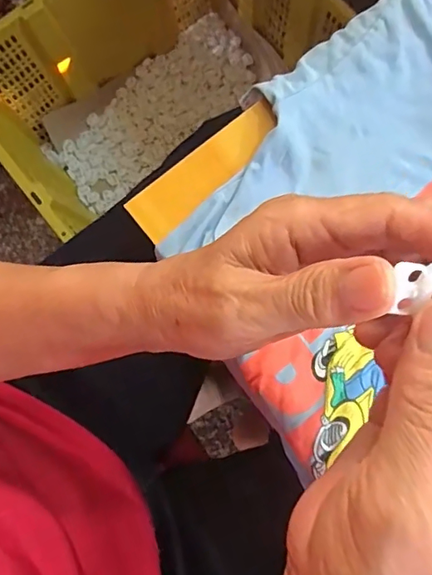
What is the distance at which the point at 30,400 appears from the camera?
0.405 meters

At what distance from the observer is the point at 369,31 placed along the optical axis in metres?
0.323

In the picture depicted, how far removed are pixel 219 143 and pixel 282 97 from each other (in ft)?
0.163

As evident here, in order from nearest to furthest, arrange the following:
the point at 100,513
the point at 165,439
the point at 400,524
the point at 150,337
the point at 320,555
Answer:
the point at 400,524, the point at 320,555, the point at 150,337, the point at 100,513, the point at 165,439

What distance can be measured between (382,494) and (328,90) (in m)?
0.255

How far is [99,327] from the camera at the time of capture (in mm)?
252

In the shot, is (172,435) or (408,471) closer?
(408,471)

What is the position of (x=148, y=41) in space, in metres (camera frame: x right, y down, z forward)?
(-0.114, -0.423, 0.867)

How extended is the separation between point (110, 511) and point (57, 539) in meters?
0.044

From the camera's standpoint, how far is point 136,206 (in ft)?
1.089

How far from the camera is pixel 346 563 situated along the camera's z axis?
0.159 meters

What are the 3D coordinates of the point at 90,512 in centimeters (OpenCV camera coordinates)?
(-8.2, 14.7, 35.0)

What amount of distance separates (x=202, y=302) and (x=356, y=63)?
8.54 inches

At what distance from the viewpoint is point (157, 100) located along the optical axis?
2.893 feet

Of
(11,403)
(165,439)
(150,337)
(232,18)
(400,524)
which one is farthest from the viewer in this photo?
(232,18)

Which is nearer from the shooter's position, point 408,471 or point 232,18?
point 408,471

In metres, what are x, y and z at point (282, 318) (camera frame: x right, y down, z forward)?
(0.024, 0.011, 0.182)

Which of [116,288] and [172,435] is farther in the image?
[172,435]

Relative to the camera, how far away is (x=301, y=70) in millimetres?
325

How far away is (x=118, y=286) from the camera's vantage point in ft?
0.802

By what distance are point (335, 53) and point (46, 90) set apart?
614 millimetres

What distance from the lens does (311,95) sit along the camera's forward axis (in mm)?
319

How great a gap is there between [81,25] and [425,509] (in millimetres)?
805
